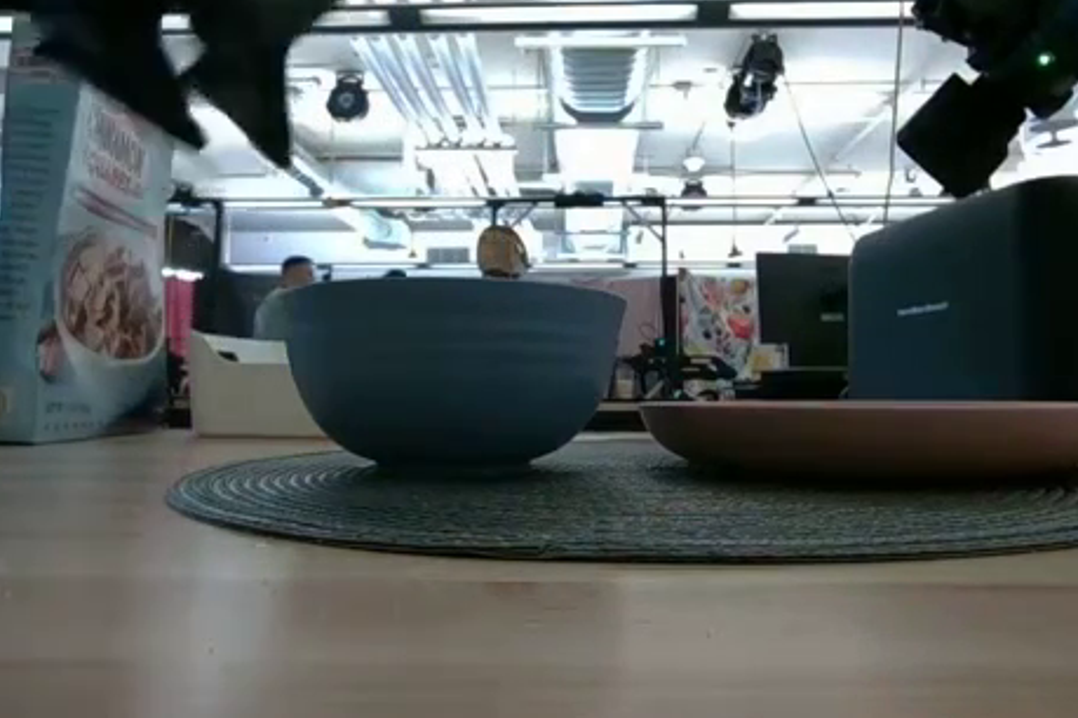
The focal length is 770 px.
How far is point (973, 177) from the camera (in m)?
0.48
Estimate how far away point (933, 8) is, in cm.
46.7
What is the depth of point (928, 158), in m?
0.49
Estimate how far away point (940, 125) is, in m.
0.48
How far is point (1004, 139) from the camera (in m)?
0.48
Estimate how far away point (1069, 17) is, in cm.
42.5
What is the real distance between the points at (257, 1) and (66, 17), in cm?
13.1
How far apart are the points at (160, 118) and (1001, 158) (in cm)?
48.7
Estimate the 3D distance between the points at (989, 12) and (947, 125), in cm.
7.0
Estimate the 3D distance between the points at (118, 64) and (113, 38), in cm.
1.1
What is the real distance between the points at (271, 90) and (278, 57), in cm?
7.1
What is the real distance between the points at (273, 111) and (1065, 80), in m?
0.45
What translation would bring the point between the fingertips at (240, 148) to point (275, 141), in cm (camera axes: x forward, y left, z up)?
-2.5, -2.7, -0.2
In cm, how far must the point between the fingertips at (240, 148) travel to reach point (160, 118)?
3.8
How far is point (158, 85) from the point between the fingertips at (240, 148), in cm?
4.6
